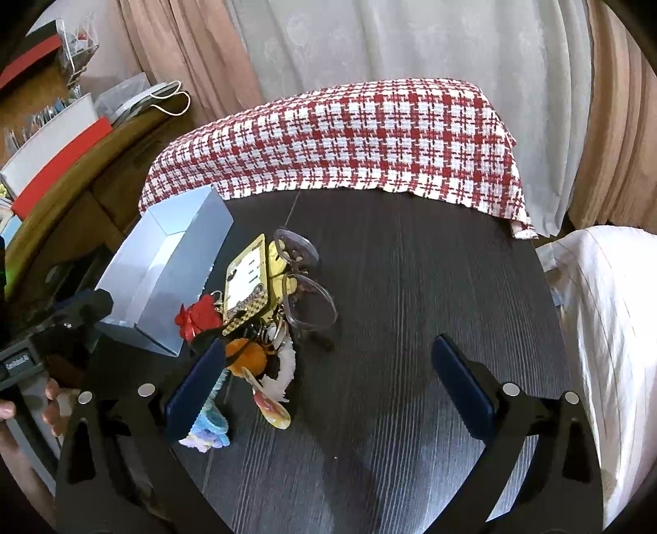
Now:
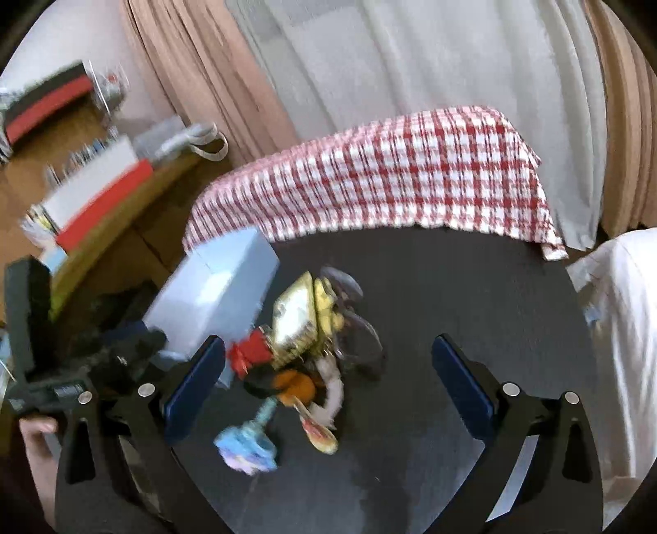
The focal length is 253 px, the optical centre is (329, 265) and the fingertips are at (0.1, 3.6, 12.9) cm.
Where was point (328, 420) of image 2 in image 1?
[280, 393]
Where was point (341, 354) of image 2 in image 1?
[294, 321]
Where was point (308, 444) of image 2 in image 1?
[261, 419]
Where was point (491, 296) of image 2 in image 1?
[455, 268]
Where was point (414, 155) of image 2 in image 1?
[383, 120]
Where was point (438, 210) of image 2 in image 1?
[404, 177]
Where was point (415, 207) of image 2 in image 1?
[379, 172]
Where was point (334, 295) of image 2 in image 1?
[288, 258]
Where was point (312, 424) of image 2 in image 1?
[262, 398]
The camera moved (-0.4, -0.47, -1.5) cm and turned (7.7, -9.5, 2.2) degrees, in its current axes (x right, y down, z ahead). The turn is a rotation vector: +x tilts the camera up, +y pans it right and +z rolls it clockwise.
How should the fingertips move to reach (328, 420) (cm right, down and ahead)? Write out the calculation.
Match in image 1: (280, 393)
Lens distortion: too large to triangulate
Depth ≈ 16.4 cm
Right of the camera ≈ 0.0 cm
Down from the camera ≈ 11.6 cm
From the fingertips = (right, down, depth) − fingertips = (0.0, 11.6, 16.4) − (0.1, 3.6, 12.9) = (-0.1, 8.0, 3.5) cm
Between the fingers? no
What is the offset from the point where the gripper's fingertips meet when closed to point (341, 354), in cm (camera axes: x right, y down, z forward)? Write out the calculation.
Match in image 1: (294, 321)
Lens distortion: small
Without the rotation = (294, 321) rotated by (-7.7, 9.5, -2.2) degrees = (339, 358)
Shift in y = 358 − 354 = 4 px, too small to triangulate
Depth ≈ 19.2 cm
Right of the camera ≈ 1.0 cm
Down from the camera ≈ 7.0 cm
From the fingertips = (right, down, depth) − fingertips = (1.0, 7.0, 19.2) − (0.1, 3.6, 12.9) = (0.9, 3.4, 6.3) cm
Between the fingers? no
